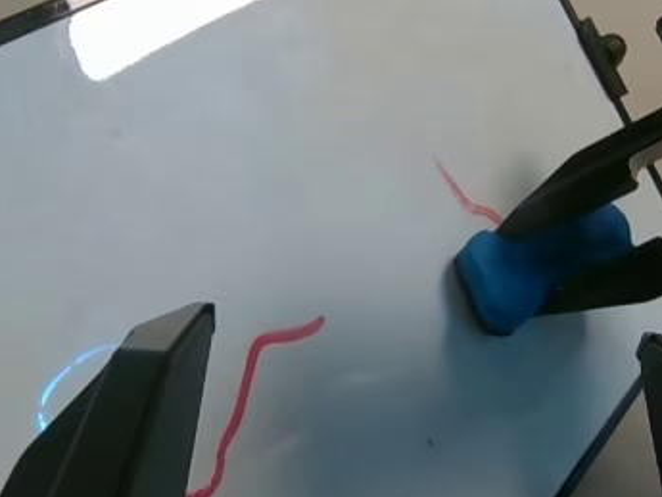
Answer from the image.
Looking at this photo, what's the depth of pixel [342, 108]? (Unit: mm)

206

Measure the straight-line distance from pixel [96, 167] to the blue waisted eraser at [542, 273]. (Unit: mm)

130

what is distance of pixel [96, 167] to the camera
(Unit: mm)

166

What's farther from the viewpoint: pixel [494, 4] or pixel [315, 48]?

pixel [494, 4]

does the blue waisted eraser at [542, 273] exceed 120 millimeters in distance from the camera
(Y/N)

Y

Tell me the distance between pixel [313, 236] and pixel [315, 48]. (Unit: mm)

50

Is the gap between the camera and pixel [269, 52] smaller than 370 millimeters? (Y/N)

Y

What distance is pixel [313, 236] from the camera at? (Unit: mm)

194

